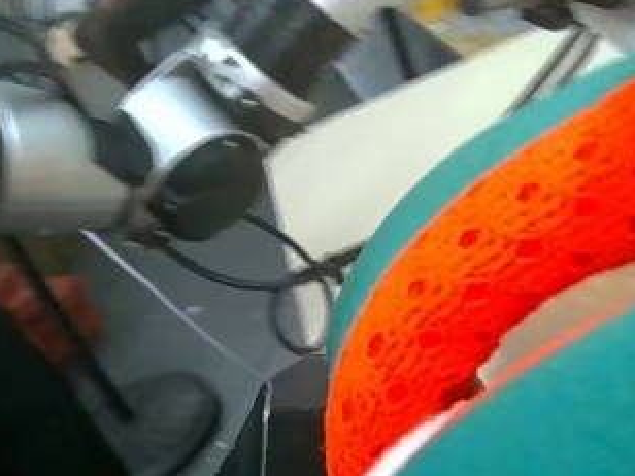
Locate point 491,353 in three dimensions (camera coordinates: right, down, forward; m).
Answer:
(0.014, 0.009, 0.063)

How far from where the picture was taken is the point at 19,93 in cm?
35.7

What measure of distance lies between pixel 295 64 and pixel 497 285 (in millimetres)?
346

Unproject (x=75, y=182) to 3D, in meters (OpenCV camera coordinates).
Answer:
(-0.108, -0.024, 0.364)

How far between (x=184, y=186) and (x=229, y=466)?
330 mm

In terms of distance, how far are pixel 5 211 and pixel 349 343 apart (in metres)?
0.310

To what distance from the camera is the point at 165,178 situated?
1.273 ft

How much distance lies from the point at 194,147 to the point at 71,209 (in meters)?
0.064

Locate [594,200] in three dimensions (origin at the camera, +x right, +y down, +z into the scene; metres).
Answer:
(0.022, -0.003, 0.065)

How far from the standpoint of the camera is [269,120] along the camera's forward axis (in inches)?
16.14

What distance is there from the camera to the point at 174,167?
0.388 meters

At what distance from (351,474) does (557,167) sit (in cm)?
3.0

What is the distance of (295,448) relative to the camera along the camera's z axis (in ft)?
0.230

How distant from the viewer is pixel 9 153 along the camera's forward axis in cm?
34.0

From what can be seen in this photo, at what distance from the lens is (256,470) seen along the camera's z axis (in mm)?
69

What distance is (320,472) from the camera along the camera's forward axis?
0.068 meters

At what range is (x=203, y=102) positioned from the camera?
400mm
